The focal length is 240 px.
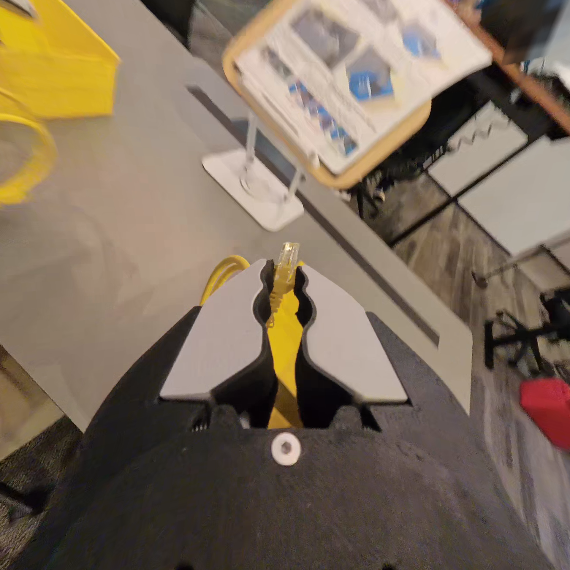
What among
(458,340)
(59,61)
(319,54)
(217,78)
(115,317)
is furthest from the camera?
(217,78)

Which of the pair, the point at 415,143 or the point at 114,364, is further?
the point at 415,143

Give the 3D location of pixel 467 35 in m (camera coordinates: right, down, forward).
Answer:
(0.348, -0.477, 0.457)

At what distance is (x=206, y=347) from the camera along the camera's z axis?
0.249 feet

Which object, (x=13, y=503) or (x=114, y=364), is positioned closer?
(x=114, y=364)

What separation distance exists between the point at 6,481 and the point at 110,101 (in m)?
1.025

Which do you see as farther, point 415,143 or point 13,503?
point 415,143

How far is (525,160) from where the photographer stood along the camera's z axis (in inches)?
125.45

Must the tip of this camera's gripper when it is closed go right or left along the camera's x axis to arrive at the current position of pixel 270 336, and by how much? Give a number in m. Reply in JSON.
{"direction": "left", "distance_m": 0.024}

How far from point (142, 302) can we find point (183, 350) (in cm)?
30.7

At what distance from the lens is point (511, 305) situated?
9.783 feet

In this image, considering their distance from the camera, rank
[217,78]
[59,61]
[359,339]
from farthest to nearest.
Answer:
[217,78] → [59,61] → [359,339]

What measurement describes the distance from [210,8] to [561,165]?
480.7 centimetres

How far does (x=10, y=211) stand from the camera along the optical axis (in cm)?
31.0

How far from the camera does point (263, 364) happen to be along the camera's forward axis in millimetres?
71

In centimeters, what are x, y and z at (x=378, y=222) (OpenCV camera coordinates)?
(90.9, -61.0, 233.6)

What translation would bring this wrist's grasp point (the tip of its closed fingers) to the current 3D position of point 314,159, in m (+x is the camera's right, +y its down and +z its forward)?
(0.050, -0.202, 0.260)

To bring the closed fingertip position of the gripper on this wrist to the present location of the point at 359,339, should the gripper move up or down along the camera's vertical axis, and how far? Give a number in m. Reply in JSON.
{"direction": "down", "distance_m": 0.028}

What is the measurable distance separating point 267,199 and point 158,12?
3.740ft

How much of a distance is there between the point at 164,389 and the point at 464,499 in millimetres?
69

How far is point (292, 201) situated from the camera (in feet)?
2.007

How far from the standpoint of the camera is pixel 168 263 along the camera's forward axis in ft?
1.237

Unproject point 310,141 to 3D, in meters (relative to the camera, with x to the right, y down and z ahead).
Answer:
(0.044, -0.250, 0.416)

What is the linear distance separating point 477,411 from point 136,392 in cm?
228.4

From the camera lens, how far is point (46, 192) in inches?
13.45

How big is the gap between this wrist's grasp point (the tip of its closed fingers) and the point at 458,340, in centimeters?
73.8

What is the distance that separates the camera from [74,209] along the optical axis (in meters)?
0.350
